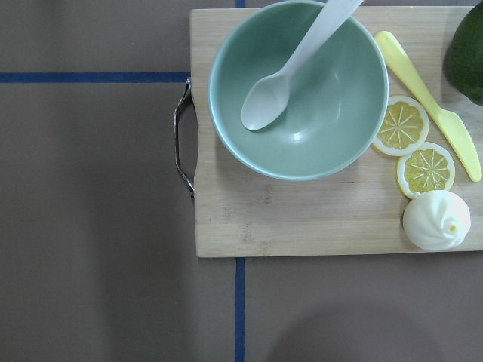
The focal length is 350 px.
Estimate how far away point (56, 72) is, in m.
0.34
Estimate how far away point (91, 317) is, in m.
0.36
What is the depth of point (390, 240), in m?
0.35
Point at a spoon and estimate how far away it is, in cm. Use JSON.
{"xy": [267, 98], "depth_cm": 29.9}
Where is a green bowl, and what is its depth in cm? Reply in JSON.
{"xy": [329, 124], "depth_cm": 30.4}
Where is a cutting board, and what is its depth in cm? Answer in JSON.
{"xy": [250, 214], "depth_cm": 34.2}
